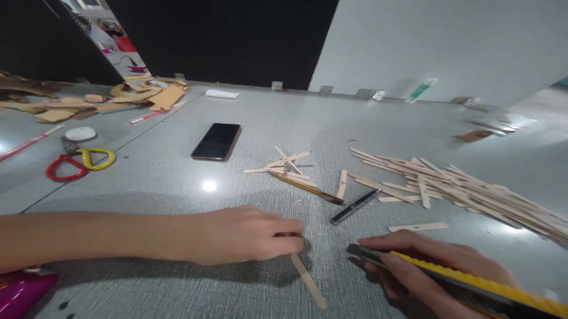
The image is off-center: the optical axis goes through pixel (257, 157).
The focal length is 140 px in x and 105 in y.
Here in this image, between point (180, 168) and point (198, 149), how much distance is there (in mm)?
68

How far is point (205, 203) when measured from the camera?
233mm

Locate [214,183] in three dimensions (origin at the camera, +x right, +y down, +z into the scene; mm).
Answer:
(-79, 62, 263)

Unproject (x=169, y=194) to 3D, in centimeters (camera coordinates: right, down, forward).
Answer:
(-15.2, 8.2, 24.5)

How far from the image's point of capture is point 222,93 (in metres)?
0.584

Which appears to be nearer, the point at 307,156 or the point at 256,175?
the point at 256,175

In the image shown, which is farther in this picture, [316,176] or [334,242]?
[316,176]

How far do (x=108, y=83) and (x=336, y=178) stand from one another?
3.195 ft

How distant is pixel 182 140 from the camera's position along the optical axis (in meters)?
0.359

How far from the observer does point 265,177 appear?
276 millimetres

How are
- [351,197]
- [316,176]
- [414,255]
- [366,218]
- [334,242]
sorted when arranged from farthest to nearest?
[316,176], [351,197], [366,218], [334,242], [414,255]

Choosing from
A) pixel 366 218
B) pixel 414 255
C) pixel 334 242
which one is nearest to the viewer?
pixel 414 255

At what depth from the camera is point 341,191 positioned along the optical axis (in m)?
0.257

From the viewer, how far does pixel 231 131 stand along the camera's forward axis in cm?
37.3

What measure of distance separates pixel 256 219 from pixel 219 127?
12.67 inches

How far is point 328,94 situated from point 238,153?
583 millimetres

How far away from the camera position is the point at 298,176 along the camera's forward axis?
27.9 centimetres

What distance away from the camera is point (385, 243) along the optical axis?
14.2 centimetres

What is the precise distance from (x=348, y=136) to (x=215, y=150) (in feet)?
1.144

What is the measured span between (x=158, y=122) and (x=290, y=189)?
1.448ft

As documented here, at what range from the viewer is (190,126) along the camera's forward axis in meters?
0.405

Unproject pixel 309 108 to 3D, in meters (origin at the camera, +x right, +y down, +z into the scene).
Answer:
(0.181, -0.235, 0.512)

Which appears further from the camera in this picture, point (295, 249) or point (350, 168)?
point (350, 168)
